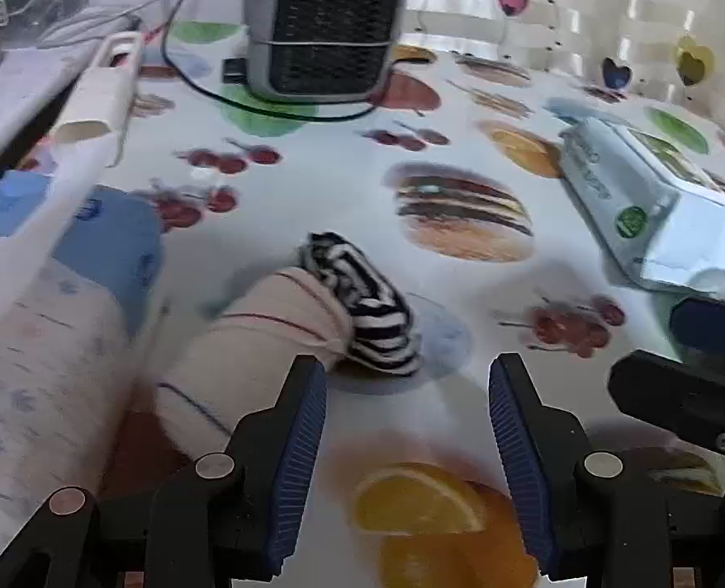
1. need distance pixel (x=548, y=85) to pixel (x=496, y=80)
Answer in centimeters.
Approx. 7.6cm
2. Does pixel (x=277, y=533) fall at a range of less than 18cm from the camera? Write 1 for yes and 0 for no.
1
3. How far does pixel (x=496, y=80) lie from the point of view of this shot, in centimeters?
Approx. 50.7cm
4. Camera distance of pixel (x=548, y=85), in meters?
Approx. 0.530m
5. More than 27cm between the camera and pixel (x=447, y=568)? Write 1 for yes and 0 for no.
0
